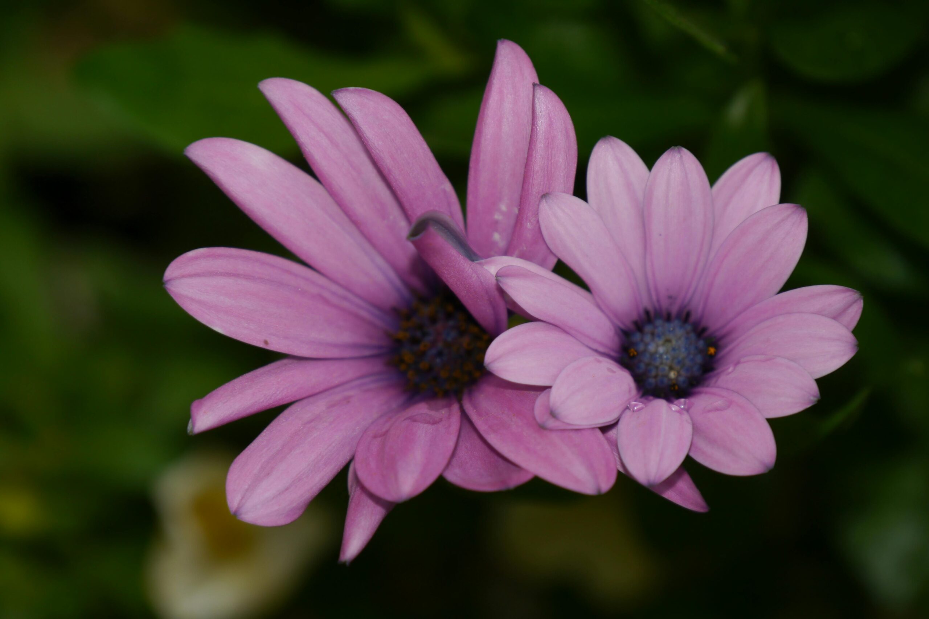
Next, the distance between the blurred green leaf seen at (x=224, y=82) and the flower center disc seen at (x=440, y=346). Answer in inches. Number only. 2.4
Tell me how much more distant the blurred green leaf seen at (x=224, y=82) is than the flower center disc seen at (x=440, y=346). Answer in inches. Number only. 1.3
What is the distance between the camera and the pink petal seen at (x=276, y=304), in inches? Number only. 5.8
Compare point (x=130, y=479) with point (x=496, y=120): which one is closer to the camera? point (x=496, y=120)
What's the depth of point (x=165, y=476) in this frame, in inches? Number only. 8.7
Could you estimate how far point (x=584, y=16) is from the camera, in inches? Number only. 7.9
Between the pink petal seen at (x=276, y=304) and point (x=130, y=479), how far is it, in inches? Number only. 3.5
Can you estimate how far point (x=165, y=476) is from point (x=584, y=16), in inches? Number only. 4.1
